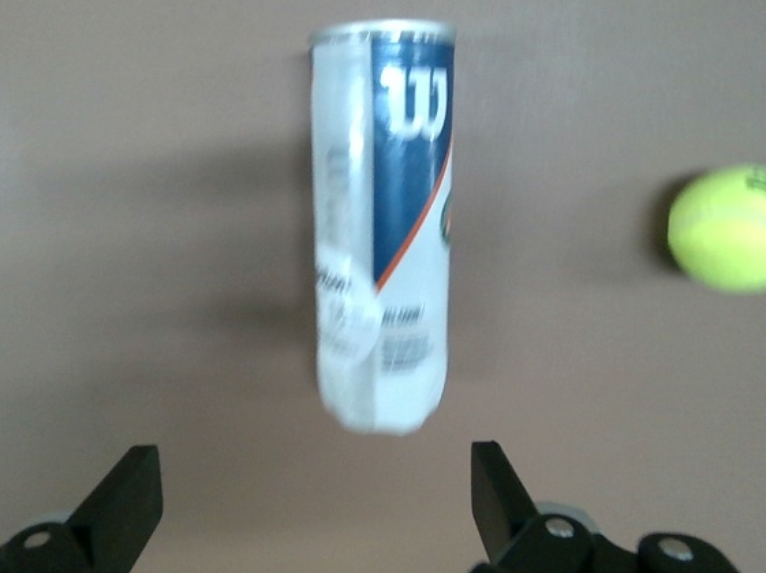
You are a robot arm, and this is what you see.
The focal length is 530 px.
Move the jaws to point at the can at pixel x=381, y=225: how far each way?

right 2.7 centimetres; up 6.5 centimetres

How much more must the gripper move forward for its fingers to be level with the can at pixel x=381, y=225?

approx. 11.0 centimetres

